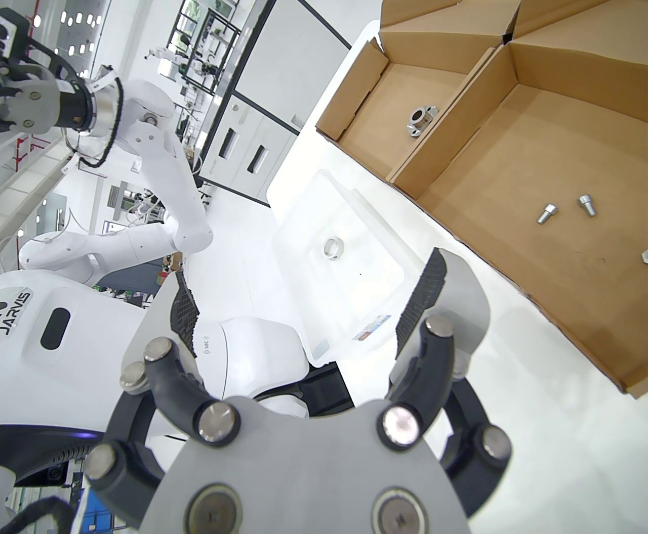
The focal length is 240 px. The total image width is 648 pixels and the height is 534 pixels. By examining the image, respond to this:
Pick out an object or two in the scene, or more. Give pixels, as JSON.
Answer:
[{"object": "small ring", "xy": [334, 248]}]

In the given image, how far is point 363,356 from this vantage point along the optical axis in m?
0.395

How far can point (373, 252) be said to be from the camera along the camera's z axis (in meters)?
0.430

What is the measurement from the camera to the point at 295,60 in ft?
2.797

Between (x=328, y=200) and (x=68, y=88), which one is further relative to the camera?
(x=328, y=200)

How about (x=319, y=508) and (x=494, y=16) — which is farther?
(x=494, y=16)

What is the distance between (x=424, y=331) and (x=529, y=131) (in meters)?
0.361

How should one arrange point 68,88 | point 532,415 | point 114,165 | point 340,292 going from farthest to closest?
1. point 114,165
2. point 340,292
3. point 68,88
4. point 532,415

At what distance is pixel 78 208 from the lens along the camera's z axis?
204.14 inches

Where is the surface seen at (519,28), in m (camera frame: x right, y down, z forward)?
(0.253, -0.272, 0.247)

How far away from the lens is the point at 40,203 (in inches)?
192.35

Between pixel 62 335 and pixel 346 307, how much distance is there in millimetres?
438

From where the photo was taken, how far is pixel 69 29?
4.214m

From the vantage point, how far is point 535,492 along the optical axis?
0.193 m

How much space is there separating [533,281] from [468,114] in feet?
0.757

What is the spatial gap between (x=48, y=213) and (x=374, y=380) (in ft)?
24.470

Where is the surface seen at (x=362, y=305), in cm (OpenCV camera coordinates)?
(9.3, 8.4, 42.4)

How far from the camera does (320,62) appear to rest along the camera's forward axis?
0.889 meters
